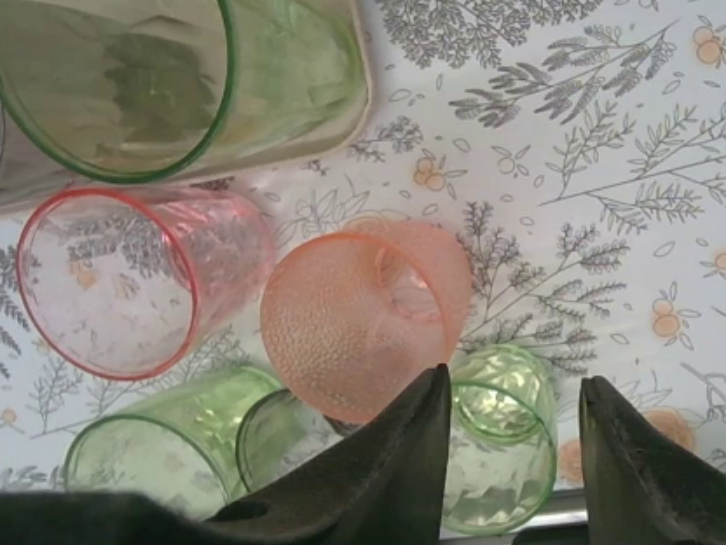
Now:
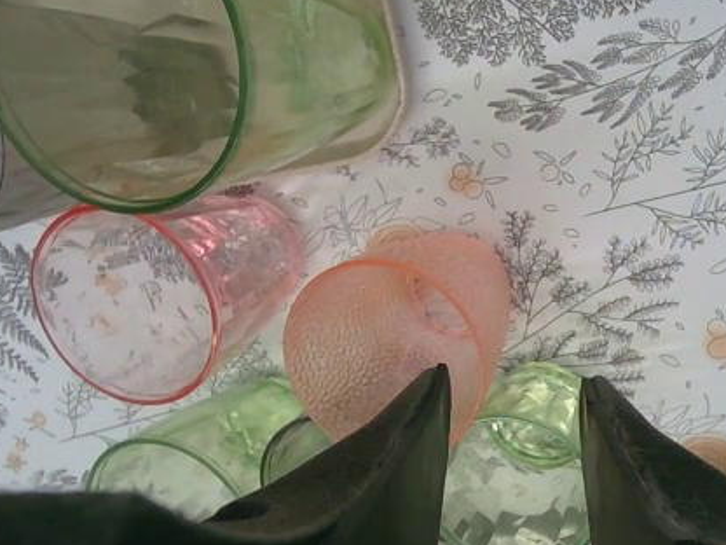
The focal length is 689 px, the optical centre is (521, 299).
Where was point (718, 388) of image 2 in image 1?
[664, 364]
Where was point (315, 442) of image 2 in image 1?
[288, 422]
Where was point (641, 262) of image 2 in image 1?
[591, 248]
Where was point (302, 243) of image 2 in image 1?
[275, 235]
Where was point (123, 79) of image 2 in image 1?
[109, 72]
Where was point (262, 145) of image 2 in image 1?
[243, 128]
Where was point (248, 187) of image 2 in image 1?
[222, 182]
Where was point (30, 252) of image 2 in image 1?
[9, 245]
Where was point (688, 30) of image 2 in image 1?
[628, 35]
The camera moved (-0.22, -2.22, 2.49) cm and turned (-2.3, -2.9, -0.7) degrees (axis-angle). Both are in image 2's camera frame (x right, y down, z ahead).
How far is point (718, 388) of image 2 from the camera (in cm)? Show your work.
In image 1: (664, 364)
Lens distortion: small
Without the rotation = (664, 364) rotated by (2.3, 2.9, 0.7) degrees = (700, 339)
Parallax in y = 339 − 388 = -49 px
Pixels from centre = 339 − 299 = 40 px
Depth = (focal length × move down − pixels from centre × move ahead) ÷ parallax = (689 × (-2.22) − 40 × 2.49) ÷ (-49) = (-1529.58 − 99.6) ÷ (-49) = -1629.18 ÷ (-49) = 33.2 cm
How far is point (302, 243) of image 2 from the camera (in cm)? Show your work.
In image 1: (275, 235)
Lens distortion: small
Without the rotation = (275, 235) rotated by (2.3, 2.9, 0.7) degrees = (314, 206)
Parallax in y = 206 − 243 = -37 px
Pixels from centre = 206 − 299 = -93 px
Depth = (focal length × move down − pixels from centre × move ahead) ÷ parallax = (689 × (-2.22) − (-93) × 2.49) ÷ (-37) = (-1529.58 − (-231.57)) ÷ (-37) = -1298.01 ÷ (-37) = 35.1 cm
